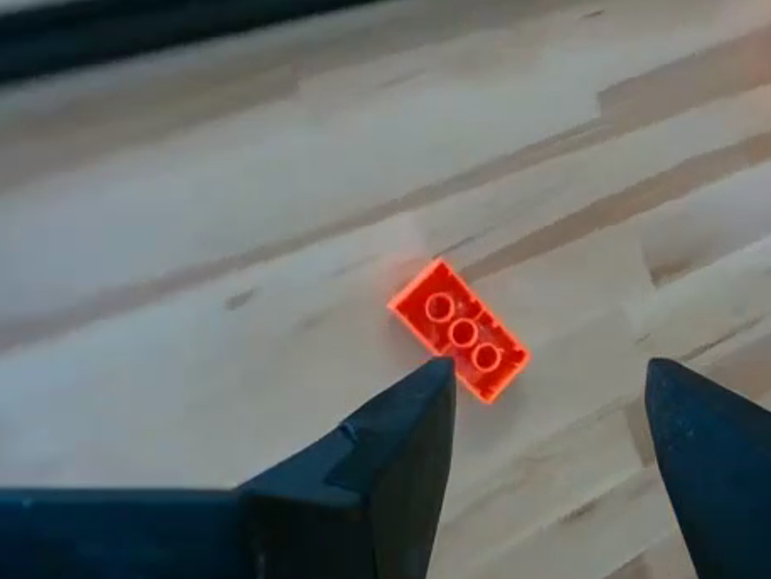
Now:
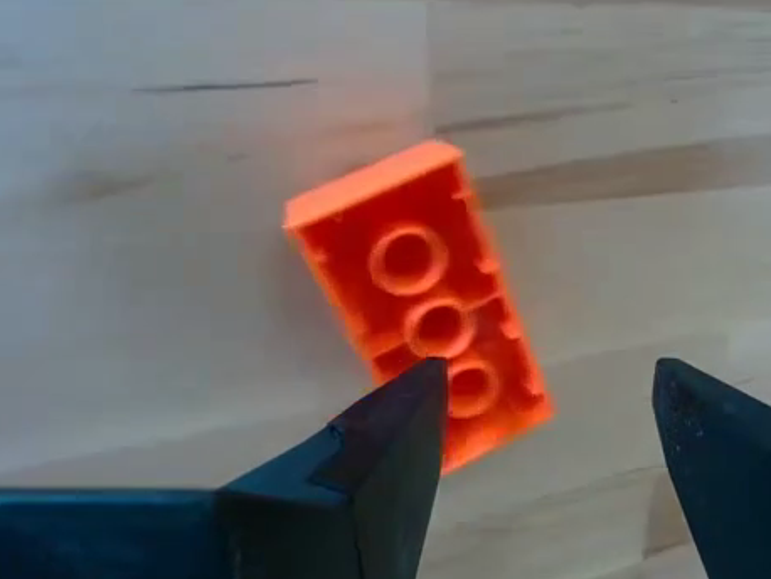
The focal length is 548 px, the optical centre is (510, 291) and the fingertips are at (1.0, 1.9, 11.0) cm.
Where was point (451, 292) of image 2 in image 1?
[463, 315]
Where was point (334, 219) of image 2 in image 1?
[406, 300]
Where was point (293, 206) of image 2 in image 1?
[391, 301]
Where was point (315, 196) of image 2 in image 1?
[399, 294]
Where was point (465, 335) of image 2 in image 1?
[475, 332]
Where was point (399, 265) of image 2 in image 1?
[437, 310]
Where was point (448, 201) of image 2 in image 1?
[447, 279]
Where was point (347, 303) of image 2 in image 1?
[425, 328]
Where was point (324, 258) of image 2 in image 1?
[407, 316]
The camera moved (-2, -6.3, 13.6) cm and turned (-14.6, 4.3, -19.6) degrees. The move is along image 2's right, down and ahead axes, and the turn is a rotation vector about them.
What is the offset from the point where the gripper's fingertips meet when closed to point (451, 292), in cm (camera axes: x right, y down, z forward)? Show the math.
Same point in image 1: (463, 315)
Lens distortion: small
Corrected for the turn = (463, 315) rotated by (14.6, -4.3, 19.6) degrees = (439, 151)
Shift in y = 151 − 292 = -141 px
Pixels from centre = 151 − 291 = -140 px
Depth = (focal length × move down − pixels from centre × move ahead) ÷ shift = (548 × (-6.3) − (-140) × 13.6) ÷ (-141) = (-3452.4 − (-1904)) ÷ (-141) = -1548.4 ÷ (-141) = 11.0 cm
Right of the camera = (x − centre x) × depth ÷ focal length = (451 − 510) × 11.0 ÷ 548 = -1.2 cm
Down from the camera = (y − centre y) × depth ÷ focal length = (292 − 291) × 11.0 ÷ 548 = 0.0 cm
From the fingertips = (right, down, depth) − fingertips = (-1.2, 0.0, 11.0) − (1.0, 1.9, 11.0) = (-2.2, -1.9, 0.0) cm
Between the fingers? maybe
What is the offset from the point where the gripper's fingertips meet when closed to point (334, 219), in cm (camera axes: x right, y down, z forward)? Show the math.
Same point in image 1: (406, 300)
Lens distortion: small
Corrected for the turn = (406, 300) rotated by (14.6, -4.3, 19.6) degrees = (386, 114)
Shift in y = 114 − 219 = -105 px
Pixels from centre = 114 − 291 = -177 px
Depth = (focal length × move down − pixels from centre × move ahead) ÷ shift = (548 × (-6.3) − (-177) × 13.6) ÷ (-105) = (-3452.4 − (-2407.2)) ÷ (-105) = -1045.2 ÷ (-105) = 10.0 cm
Right of the camera = (x − centre x) × depth ÷ focal length = (334 − 510) × 10.0 ÷ 548 = -3.2 cm
Down from the camera = (y − centre y) × depth ÷ focal length = (219 − 291) × 10.0 ÷ 548 = -1.3 cm
From the fingertips = (right, down, depth) − fingertips = (-3.2, -1.3, 10.0) − (1.0, 1.9, 11.0) = (-4.2, -3.2, -1.0) cm
Between the fingers? no
